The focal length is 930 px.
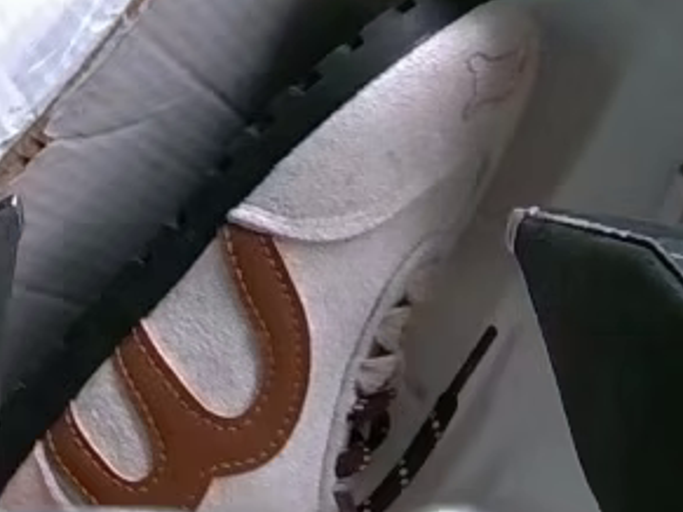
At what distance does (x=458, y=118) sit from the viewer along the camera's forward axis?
167 millimetres

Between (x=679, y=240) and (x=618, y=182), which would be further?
(x=618, y=182)

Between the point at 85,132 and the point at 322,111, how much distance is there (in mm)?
44

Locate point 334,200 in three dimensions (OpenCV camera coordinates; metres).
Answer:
(-0.001, -0.010, 0.161)

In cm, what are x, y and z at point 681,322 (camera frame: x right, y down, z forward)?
(2.5, 0.5, 7.4)

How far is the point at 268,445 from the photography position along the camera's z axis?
6.40 inches

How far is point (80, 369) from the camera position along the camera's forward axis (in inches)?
6.36

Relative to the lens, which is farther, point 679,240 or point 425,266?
point 425,266

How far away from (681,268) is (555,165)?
0.125 m

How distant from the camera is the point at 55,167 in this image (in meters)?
0.165

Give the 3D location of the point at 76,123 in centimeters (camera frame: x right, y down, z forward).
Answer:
(-4.8, -2.4, 16.2)

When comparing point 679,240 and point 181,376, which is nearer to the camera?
point 679,240

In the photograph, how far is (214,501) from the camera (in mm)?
163

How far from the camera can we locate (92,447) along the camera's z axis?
0.162 metres

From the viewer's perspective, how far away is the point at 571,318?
0.306 ft

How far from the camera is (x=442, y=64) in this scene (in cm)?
16.3

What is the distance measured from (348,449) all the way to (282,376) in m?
0.023

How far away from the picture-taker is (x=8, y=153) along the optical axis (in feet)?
0.519
